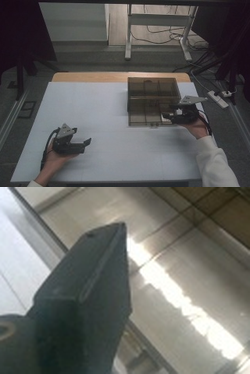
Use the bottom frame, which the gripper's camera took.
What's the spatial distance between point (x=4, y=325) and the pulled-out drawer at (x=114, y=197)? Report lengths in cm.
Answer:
The distance is about 18.3 cm.
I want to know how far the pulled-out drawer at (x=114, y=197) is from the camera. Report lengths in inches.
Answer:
The pulled-out drawer at (x=114, y=197) sits about 9.8 in away.
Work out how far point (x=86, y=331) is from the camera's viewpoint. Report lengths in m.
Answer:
Approximately 0.073 m.
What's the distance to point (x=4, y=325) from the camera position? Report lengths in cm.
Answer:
The camera is 7.5 cm from point (x=4, y=325).
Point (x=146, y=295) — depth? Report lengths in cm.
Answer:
I'd say 20.9 cm.
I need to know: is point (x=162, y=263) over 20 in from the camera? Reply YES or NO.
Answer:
NO
